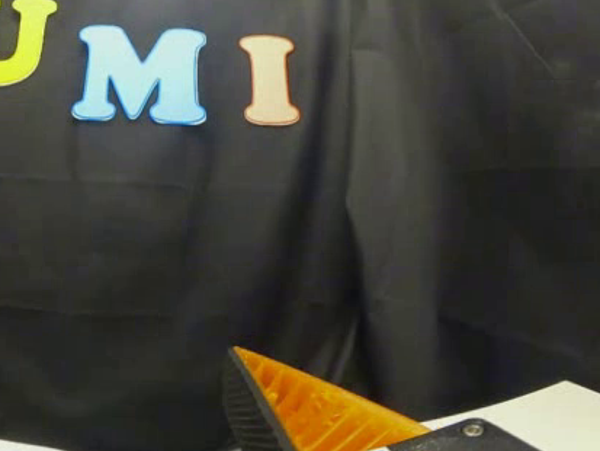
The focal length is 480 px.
the wall located at (84, 269) depth estimate = 1.068 meters
camera range to point (132, 259) = 1.122 meters
shallower of point (80, 243) and point (355, 143) = Point (80, 243)
